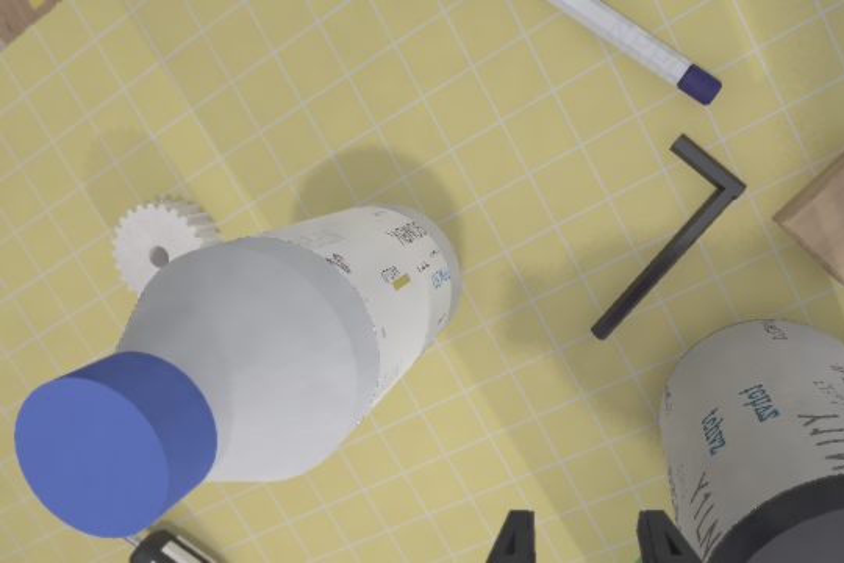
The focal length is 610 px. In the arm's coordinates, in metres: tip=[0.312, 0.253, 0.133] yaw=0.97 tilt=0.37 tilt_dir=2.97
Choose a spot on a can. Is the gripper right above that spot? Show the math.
Can: at (813, 459)
Spot straight below the gripper: (601, 327)
Error right in the image ≈ 0.044 m
Error up in the image ≈ 0.003 m
Image right, in the arm's axes = (cos(yaw), sin(yaw)) = (cos(0.97), sin(0.97)) = (0.565, 0.825)
Image up, in the arm's axes = (-sin(yaw), cos(yaw)) = (-0.825, 0.565)
Move = error right · image right + error up · image up = 0.044 · (0.565, 0.825) + 0.003 · (-0.825, 0.565) = (0.022, 0.038) m
New position = tip + move = (0.312, 0.253) + (0.022, 0.038) = (0.334, 0.291) m
Distance to move = √(0.022² + 0.038²) = 0.044 m
Lined up (within 0.02 m)? 0.044 ≥ 0.02, so no
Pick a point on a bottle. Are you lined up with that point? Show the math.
Bottle: at (239, 366)
Spot straight below the gripper: (601, 327)
Error right in the image ≈ -0.069 m
Error up in the image ≈ 0.024 m (measured parallel to the ground, though from here the point appears below the landing spot)
Image right, in the arm's axes = (cos(yaw), sin(yaw)) = (cos(0.97), sin(0.97)) = (0.565, 0.825)
Image up, in the arm's axes = (-sin(yaw), cos(yaw)) = (-0.825, 0.565)
Move = error right · image right + error up · image up = -0.069 · (0.565, 0.825) + 0.024 · (-0.825, 0.565) = (-0.059, -0.043) m
New position = tip + move = (0.312, 0.253) + (-0.059, -0.043) = (0.253, 0.210) m
Distance to move = √((-0.059)² + (-0.043)²) = 0.073 m
Lined up (within 0.02 m)? 0.073 ≥ 0.02, so no
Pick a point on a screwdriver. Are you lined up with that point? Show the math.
Screwdriver: at (164, 549)
Spot straight below the gripper: (601, 327)
Error right in the image ≈ -0.190 m
Error up in the image ≈ -0.108 m
Image right, in the arm's axes = (cos(yaw), sin(yaw)) = (cos(0.97), sin(0.97)) = (0.565, 0.825)
Image up, in the arm's axes = (-sin(yaw), cos(yaw)) = (-0.825, 0.565)
Move = error right · image right + error up · image up = -0.190 · (0.565, 0.825) + (-0.108) · (-0.825, 0.565) = (-0.018, -0.218) m
New position = tip + move = (0.312, 0.253) + (-0.018, -0.218) = (0.294, 0.035) m
Distance to move = √((-0.018)² + (-0.218)²) = 0.219 m
Lined up (within 0.02 m)? 0.219 ≥ 0.02, so no
